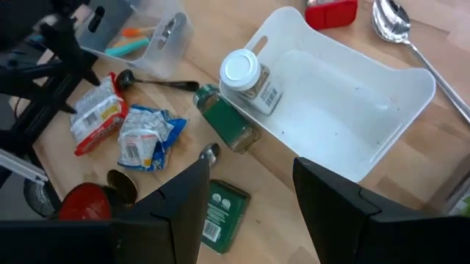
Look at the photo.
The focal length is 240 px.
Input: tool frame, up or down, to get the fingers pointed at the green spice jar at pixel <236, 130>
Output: down
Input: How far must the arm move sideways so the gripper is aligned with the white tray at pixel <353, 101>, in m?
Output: right: 0.145 metres
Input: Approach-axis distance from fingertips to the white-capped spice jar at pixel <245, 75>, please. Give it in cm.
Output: 16.3 centimetres
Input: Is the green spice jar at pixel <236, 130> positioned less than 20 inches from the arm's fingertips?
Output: yes
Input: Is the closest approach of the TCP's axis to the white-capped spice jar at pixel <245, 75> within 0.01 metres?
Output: no
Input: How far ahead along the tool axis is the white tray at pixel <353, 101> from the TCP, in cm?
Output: 21.0 centimetres
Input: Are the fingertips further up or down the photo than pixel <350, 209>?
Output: up
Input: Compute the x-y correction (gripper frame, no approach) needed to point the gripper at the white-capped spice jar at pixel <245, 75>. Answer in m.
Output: right: 0.001 metres, up: 0.021 metres
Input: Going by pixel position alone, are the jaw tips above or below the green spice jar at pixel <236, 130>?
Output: below
